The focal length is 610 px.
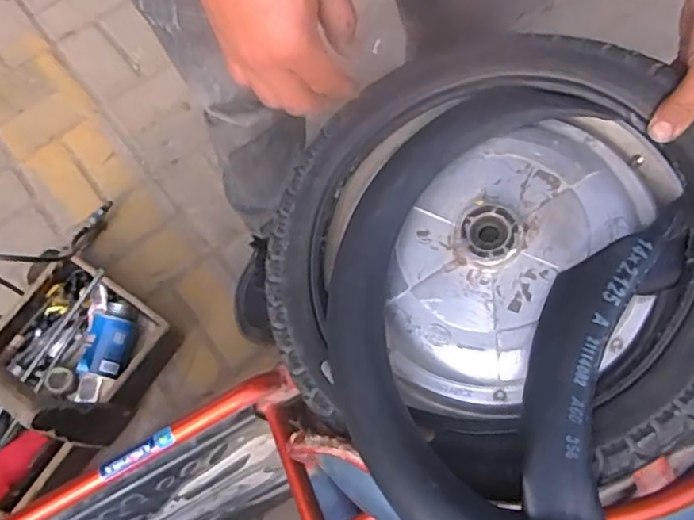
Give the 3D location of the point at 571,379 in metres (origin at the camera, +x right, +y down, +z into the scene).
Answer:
(0.128, 0.068, 0.348)

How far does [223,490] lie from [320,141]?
43.9cm

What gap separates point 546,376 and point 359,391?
0.367 ft

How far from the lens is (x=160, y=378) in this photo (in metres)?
1.01

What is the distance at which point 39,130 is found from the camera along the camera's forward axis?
1.20m

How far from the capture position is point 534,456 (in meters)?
0.34

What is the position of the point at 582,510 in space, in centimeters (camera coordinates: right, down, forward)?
(12.4, 13.3, 32.3)

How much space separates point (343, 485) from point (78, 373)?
2.208ft

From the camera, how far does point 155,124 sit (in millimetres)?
1185

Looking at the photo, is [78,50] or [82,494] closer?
[82,494]

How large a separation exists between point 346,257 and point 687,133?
9.87 inches

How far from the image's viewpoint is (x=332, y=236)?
0.48 m

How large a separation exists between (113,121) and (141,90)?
84 millimetres

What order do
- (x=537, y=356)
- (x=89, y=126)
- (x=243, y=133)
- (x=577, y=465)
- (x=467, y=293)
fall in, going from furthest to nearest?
(x=89, y=126)
(x=243, y=133)
(x=467, y=293)
(x=537, y=356)
(x=577, y=465)

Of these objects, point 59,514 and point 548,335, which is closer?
point 548,335

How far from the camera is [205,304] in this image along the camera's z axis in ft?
3.46

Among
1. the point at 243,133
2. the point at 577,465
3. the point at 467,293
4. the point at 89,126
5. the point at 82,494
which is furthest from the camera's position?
the point at 89,126

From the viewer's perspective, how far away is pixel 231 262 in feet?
3.55

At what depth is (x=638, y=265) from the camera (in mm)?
363

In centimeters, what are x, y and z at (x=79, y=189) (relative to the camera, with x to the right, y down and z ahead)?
(-50.1, -13.2, 115.4)

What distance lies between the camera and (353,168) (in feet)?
1.57

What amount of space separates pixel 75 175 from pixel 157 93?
22.3 centimetres

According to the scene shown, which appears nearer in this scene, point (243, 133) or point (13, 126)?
point (243, 133)
